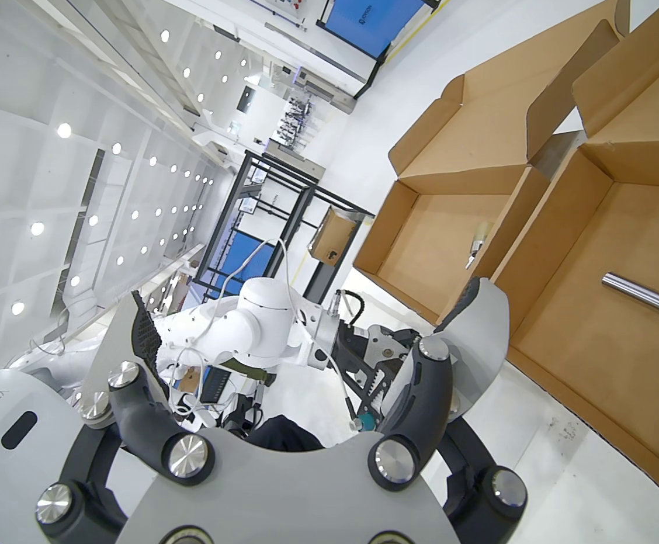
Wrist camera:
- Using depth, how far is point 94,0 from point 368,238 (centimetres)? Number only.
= 478.4
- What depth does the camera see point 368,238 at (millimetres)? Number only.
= 620
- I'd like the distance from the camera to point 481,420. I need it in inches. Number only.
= 13.0
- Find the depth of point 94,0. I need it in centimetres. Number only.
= 272.0
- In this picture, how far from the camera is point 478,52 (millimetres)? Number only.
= 1717
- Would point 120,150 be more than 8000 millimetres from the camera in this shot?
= No
